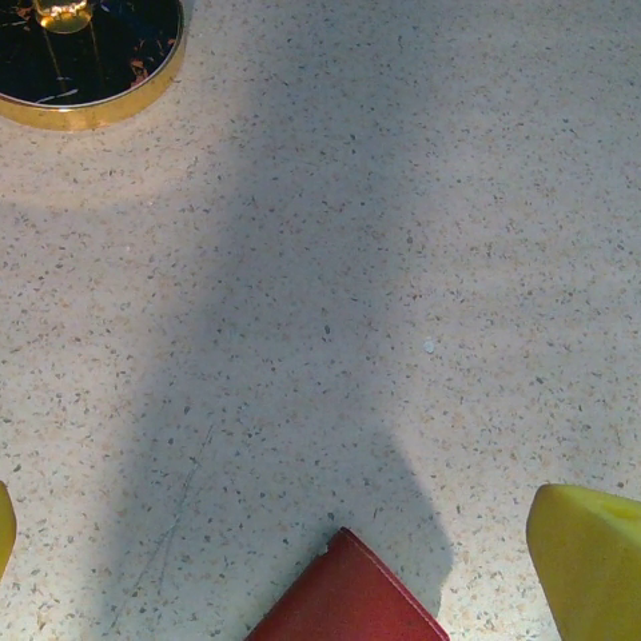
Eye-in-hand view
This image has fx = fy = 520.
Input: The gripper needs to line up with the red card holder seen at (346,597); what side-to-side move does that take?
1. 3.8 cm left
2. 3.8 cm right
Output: 2
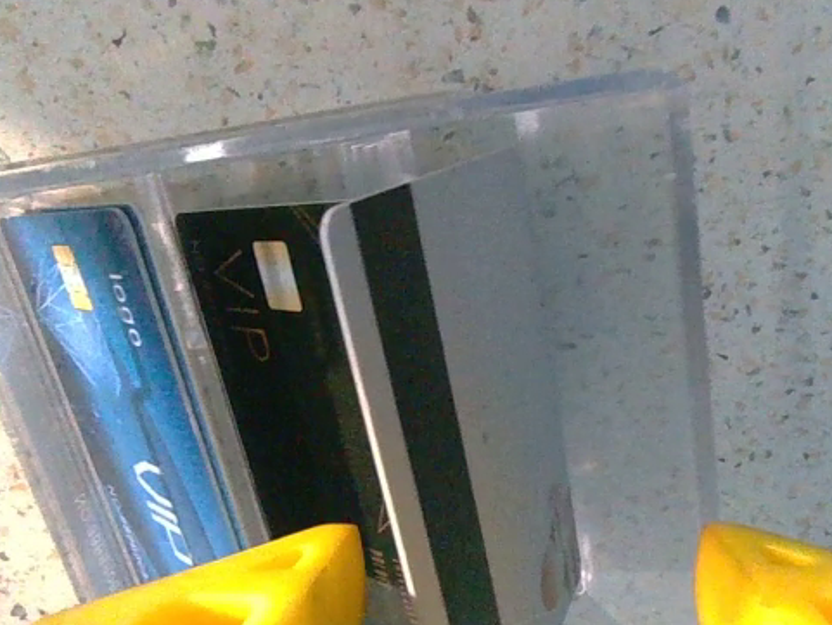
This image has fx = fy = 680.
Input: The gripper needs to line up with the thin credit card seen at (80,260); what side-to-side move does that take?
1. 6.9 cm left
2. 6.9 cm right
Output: 1
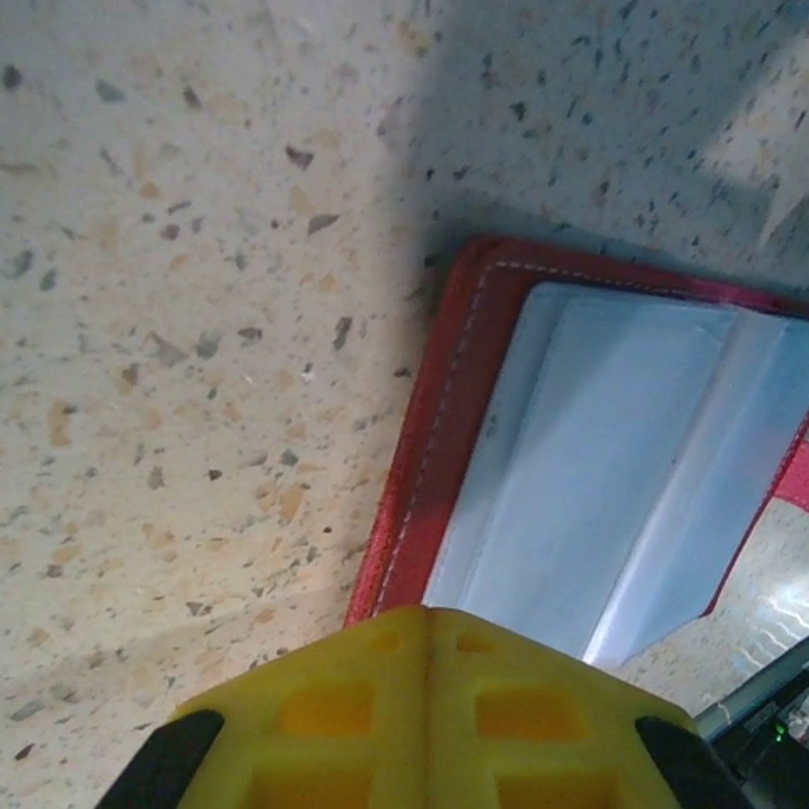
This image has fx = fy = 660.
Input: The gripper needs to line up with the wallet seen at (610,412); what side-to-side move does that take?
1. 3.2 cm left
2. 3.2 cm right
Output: 2
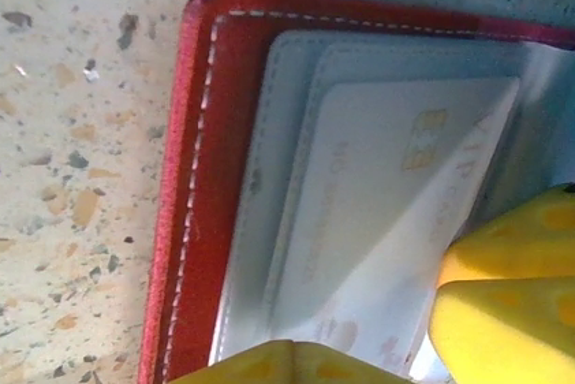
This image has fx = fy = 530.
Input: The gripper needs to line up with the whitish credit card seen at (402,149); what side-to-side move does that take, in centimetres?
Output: 1.9 cm right
